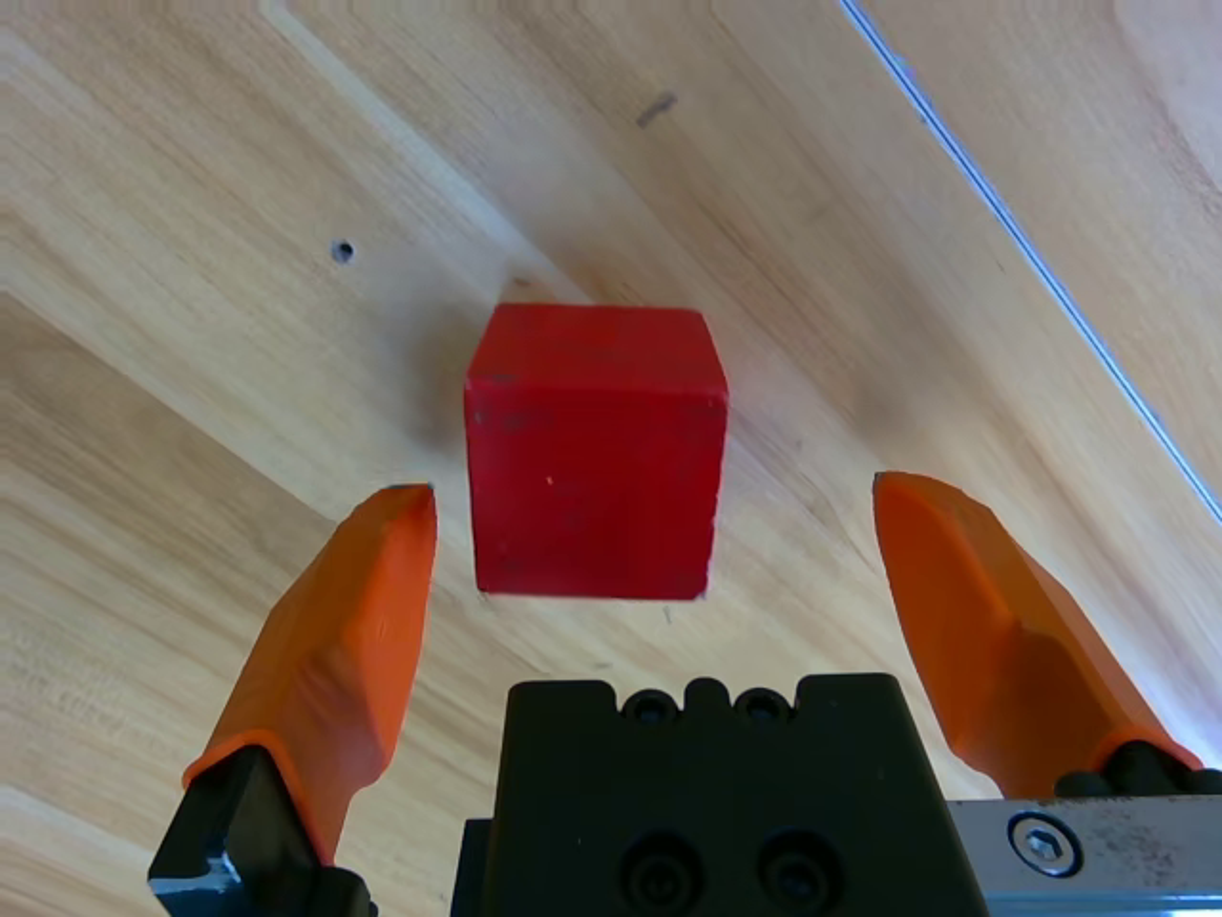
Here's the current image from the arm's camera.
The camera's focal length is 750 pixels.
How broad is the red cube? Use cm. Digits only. 3.9
